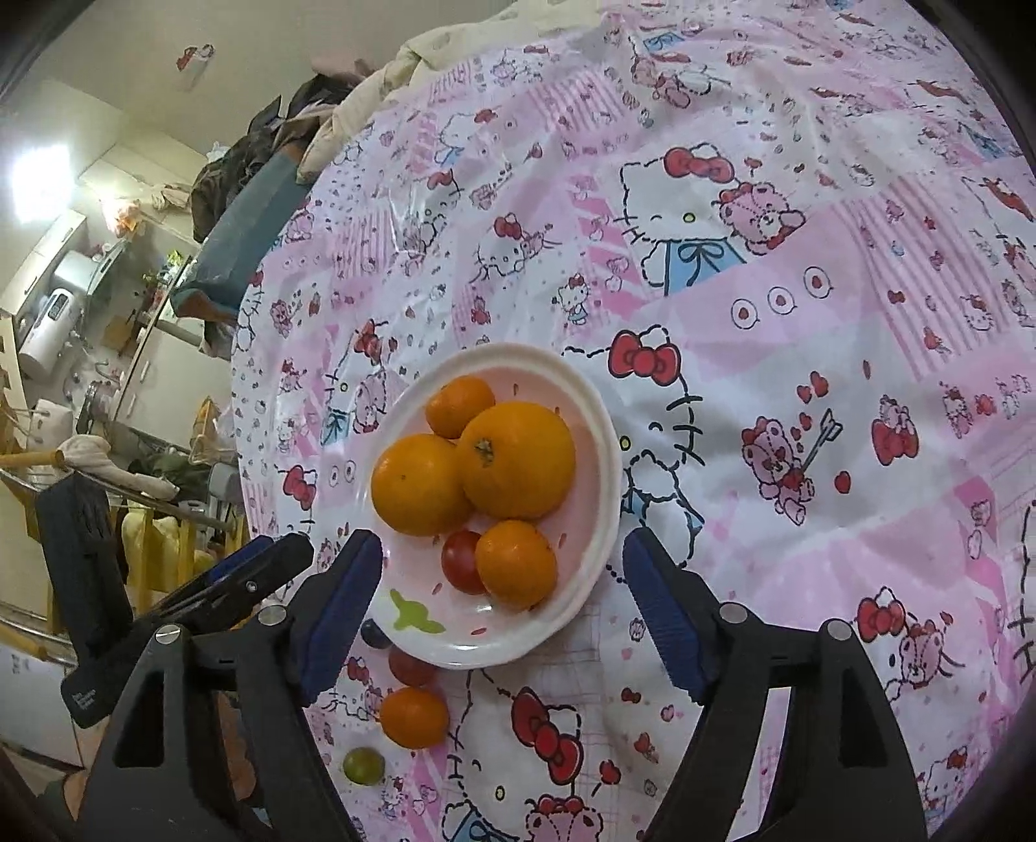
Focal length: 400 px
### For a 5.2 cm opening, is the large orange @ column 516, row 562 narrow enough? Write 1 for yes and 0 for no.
1

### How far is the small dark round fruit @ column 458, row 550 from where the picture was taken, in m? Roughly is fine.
It's about 0.21 m away.

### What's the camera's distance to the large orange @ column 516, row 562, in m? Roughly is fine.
0.18 m from the camera.

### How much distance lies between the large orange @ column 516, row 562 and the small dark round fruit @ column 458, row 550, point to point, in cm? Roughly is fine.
About 5 cm.

